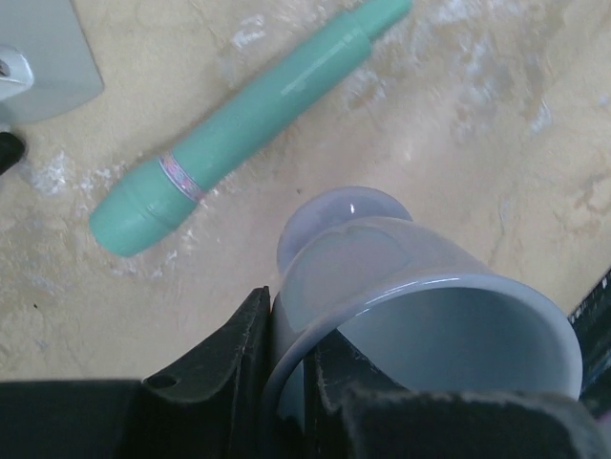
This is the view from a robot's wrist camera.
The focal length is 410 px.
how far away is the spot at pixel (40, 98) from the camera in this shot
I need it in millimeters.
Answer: 250 millimeters
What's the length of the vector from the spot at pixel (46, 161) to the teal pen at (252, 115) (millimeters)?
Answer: 143 millimeters
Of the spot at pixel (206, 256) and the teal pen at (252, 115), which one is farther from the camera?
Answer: the spot at pixel (206, 256)
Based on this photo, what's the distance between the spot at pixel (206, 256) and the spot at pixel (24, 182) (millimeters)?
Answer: 128 millimeters
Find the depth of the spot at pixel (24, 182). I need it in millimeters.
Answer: 270 millimeters
